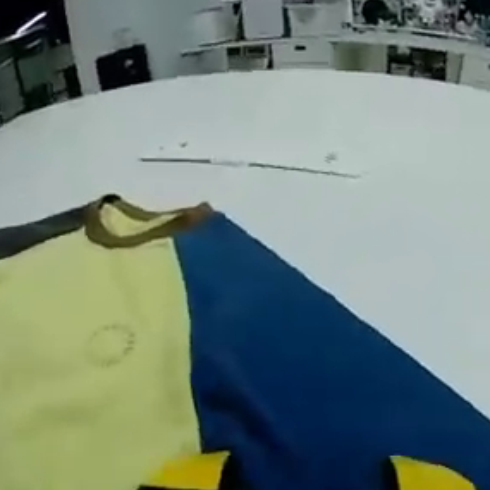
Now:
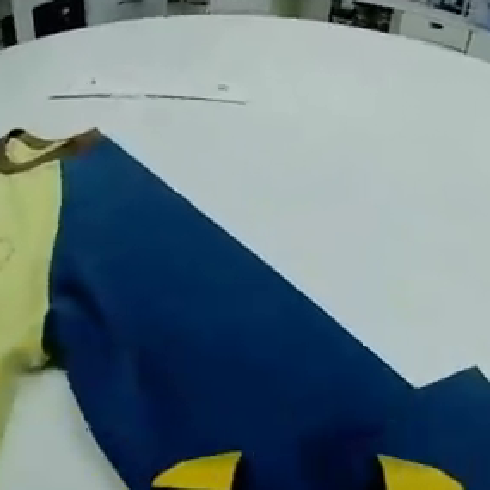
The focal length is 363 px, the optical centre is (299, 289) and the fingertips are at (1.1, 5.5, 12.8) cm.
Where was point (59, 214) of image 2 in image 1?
[187, 306]
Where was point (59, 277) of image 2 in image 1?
[205, 386]
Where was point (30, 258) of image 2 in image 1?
[156, 354]
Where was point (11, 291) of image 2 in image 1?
[138, 392]
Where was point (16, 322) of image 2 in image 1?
[155, 434]
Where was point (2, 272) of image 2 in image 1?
[122, 366]
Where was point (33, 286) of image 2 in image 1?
[168, 389]
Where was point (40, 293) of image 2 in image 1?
[181, 401]
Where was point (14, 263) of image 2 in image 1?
[136, 358]
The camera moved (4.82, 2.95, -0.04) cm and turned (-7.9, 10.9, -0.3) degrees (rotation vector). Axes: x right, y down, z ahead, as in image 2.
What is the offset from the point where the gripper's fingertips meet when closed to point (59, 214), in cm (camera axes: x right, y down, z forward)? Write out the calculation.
Same point in image 1: (187, 306)
Lens distortion: too large to triangulate
Depth ≈ 19.7 cm
Right of the camera ≈ -15.8 cm
Down from the camera ≈ -5.0 cm
From the fingertips = (right, down, depth) - fingertips = (-15.8, -5.0, 19.7) - (1.1, 5.5, 12.8) = (-16.9, -10.5, 6.9) cm
Would the fingertips close on that exact spot? no
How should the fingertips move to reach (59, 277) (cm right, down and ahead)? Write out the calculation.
Same point in image 1: (205, 386)
Lens distortion: too large to triangulate
Depth ≈ 16.4 cm
Right of the camera ≈ -12.9 cm
Down from the camera ≈ -0.7 cm
From the fingertips = (right, down, depth) - fingertips = (-12.9, -0.7, 16.4) - (1.1, 5.5, 12.8) = (-14.0, -6.2, 3.6) cm
Would the fingertips close on that exact spot? no
